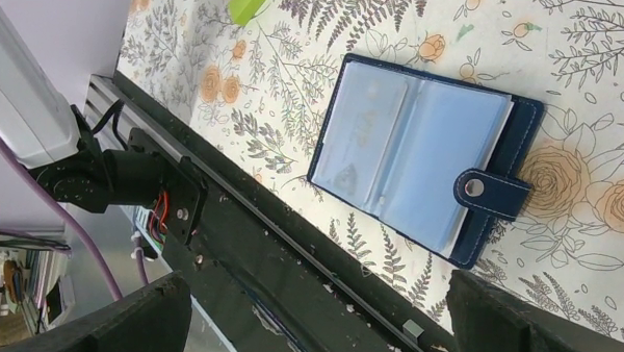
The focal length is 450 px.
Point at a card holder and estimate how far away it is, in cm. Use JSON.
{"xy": [419, 170], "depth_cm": 28.1}
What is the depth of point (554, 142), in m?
0.241
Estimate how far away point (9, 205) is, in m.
0.741
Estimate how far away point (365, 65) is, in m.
0.318
